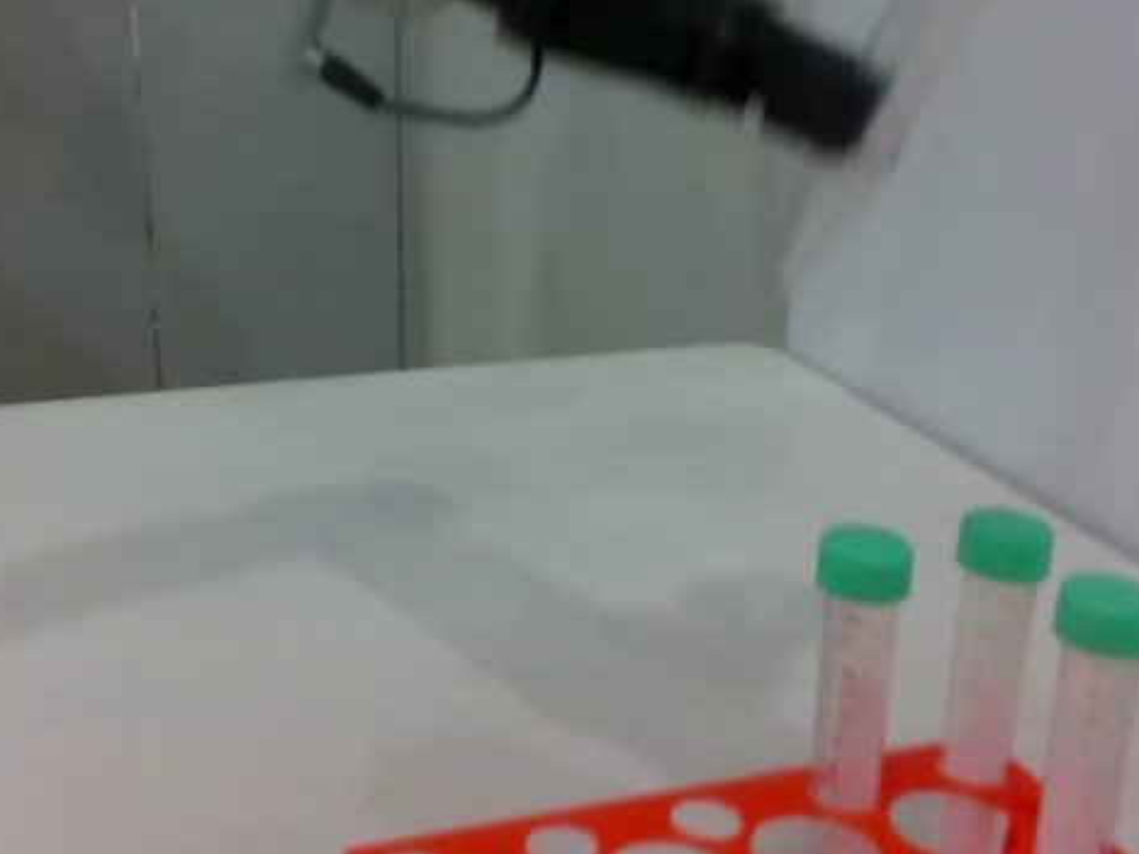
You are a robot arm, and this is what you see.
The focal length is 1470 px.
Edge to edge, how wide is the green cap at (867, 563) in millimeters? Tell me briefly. The physical width of the green cap at (867, 563) comes out to 22mm.
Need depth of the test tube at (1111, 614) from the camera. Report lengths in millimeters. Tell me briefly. The range from the camera to the test tube at (1111, 614) is 343mm.
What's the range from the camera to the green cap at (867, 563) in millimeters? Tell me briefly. The depth of the green cap at (867, 563) is 364mm.
